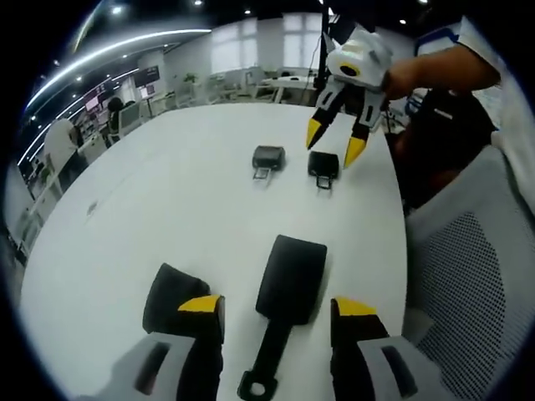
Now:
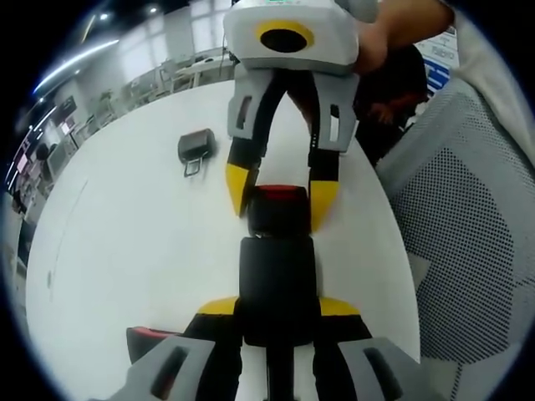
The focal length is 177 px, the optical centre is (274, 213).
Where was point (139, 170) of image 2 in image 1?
[214, 160]
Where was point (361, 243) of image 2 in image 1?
[371, 272]
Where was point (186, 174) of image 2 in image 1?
[255, 176]
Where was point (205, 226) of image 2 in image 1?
[257, 219]
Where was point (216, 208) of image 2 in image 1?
[271, 209]
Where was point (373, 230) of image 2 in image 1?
[385, 266]
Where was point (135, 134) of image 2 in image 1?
[216, 128]
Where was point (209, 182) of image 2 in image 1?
[271, 189]
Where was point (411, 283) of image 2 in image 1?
[402, 321]
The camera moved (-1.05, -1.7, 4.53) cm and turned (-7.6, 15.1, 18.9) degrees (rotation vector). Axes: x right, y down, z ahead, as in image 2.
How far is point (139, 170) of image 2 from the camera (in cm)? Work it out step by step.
Same point in image 1: (214, 160)
Lens distortion: too large to triangulate
Depth by eye ~ 21.0 cm
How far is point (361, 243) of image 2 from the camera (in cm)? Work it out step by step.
Same point in image 1: (371, 272)
Lens distortion: too large to triangulate
Depth by eye ~ 15.0 cm
